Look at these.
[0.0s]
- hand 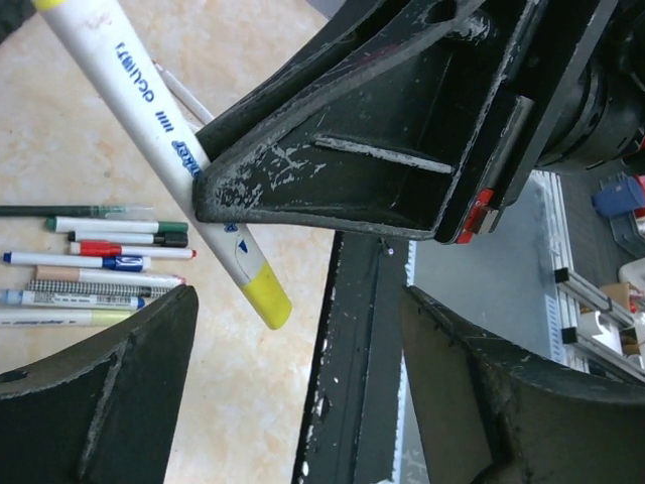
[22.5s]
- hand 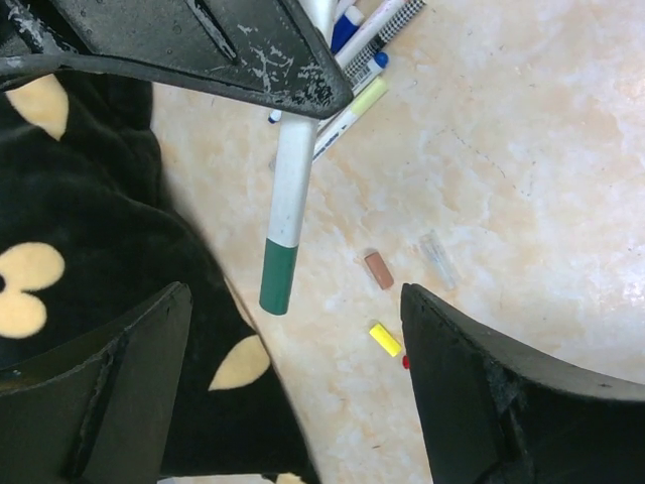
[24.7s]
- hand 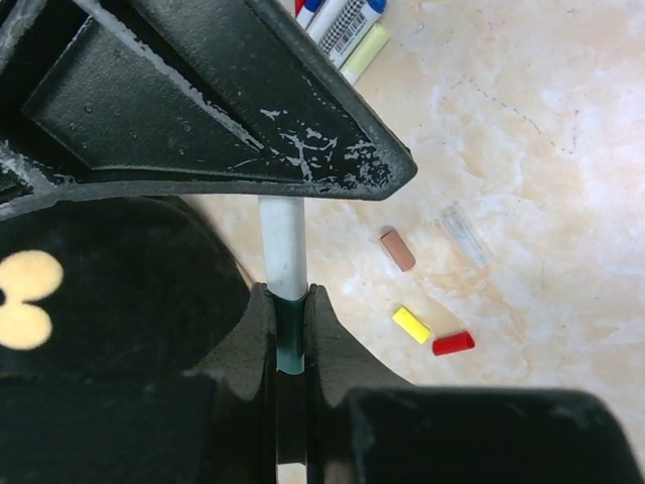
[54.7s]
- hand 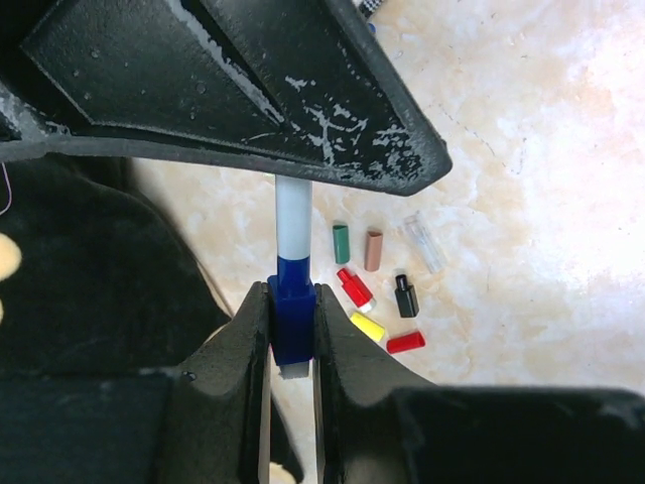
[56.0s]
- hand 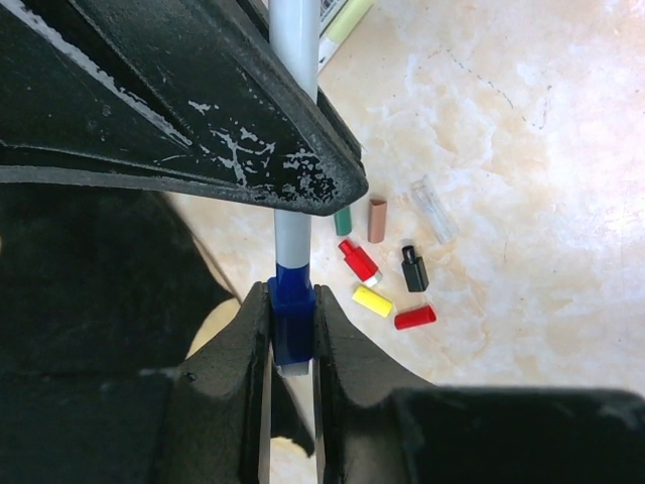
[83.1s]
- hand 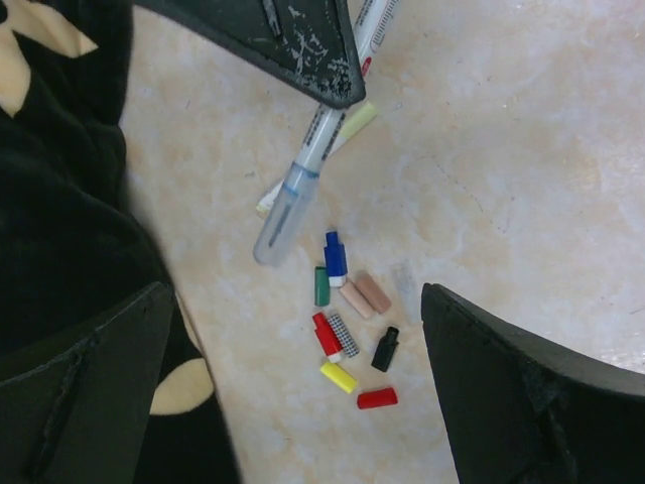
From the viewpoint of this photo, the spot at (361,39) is 15.1 cm away.
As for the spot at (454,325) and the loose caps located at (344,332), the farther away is the loose caps located at (344,332).
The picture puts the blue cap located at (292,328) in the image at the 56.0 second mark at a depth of 12.0 cm.
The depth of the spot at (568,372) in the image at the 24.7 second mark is 29.9 cm.
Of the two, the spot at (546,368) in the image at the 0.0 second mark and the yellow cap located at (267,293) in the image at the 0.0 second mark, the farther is the yellow cap located at (267,293) in the image at the 0.0 second mark.
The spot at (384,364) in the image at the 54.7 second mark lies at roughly 8.2 cm from the camera.
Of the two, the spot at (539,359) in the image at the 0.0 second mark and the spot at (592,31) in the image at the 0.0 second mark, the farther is the spot at (592,31) in the image at the 0.0 second mark.
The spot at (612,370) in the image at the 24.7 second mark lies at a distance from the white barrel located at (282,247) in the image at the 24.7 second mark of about 26.6 cm.
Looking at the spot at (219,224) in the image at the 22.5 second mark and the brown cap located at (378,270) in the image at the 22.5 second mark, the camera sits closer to the brown cap located at (378,270) in the image at the 22.5 second mark.
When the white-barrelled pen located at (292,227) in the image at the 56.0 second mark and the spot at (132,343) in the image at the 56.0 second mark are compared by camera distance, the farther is the spot at (132,343) in the image at the 56.0 second mark.
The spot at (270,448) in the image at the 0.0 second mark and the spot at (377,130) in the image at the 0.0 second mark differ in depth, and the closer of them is the spot at (377,130) in the image at the 0.0 second mark.
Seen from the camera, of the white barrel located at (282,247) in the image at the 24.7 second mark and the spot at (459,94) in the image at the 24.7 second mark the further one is the spot at (459,94) in the image at the 24.7 second mark.
